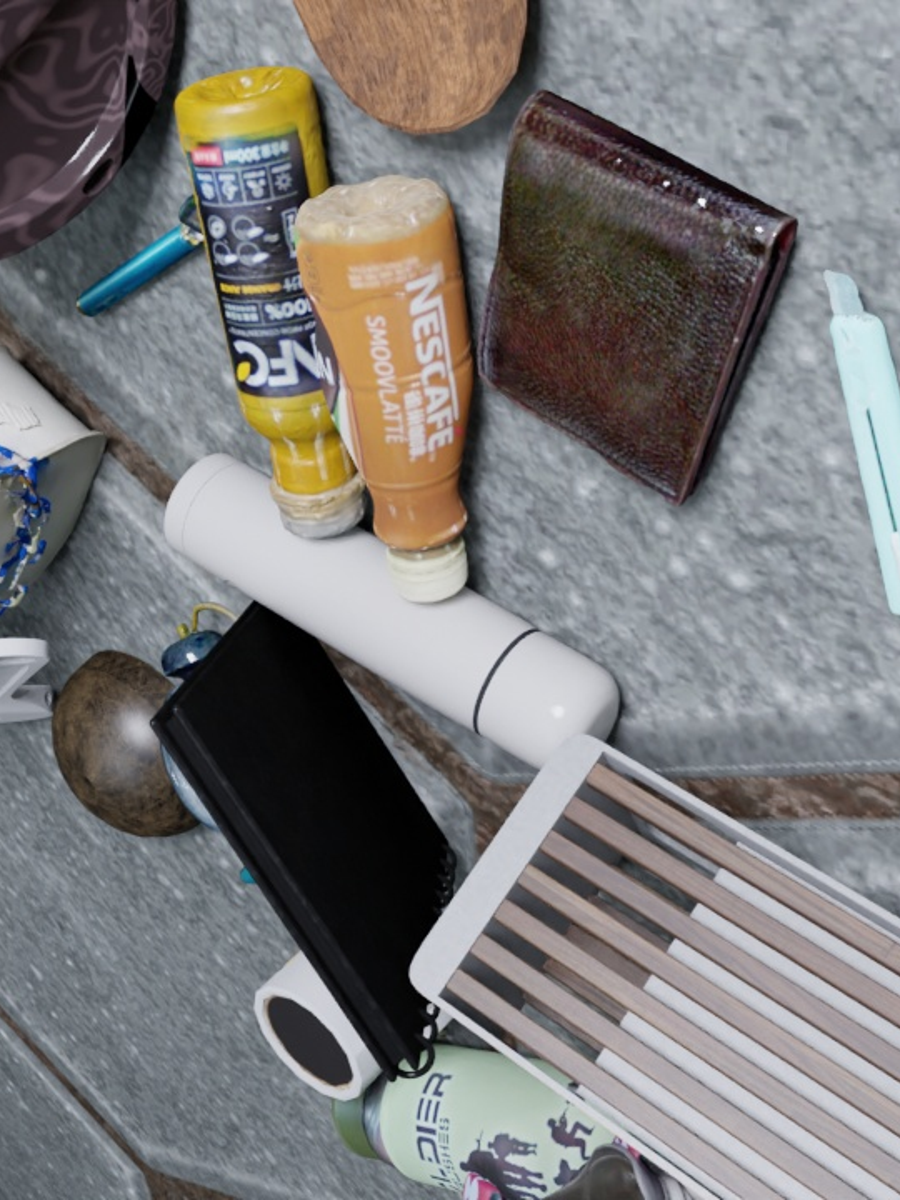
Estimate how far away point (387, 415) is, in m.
0.562
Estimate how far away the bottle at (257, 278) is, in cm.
61.4
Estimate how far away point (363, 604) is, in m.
0.644
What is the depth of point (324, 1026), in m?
0.776
